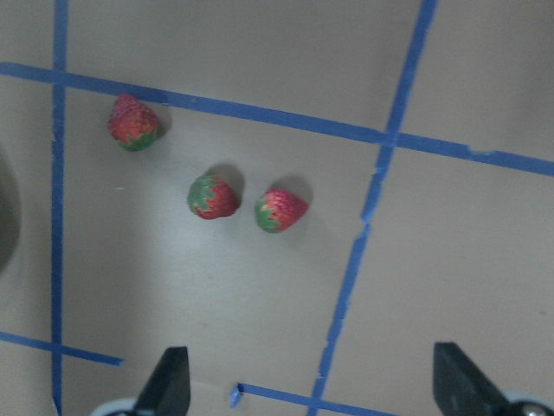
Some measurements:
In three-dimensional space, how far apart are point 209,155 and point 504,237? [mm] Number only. 222
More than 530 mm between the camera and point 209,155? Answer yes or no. No.
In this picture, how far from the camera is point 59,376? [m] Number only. 0.373
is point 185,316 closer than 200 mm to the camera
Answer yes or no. No.
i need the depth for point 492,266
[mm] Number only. 300
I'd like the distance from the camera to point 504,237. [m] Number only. 0.292
